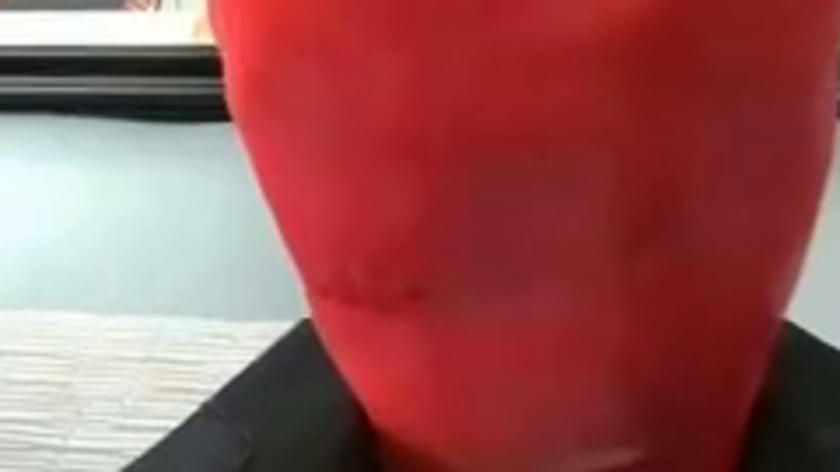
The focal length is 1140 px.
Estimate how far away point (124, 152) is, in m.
0.564
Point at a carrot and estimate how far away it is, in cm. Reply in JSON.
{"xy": [512, 75], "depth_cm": 6.0}
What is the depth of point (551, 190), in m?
0.063
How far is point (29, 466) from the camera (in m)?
0.365
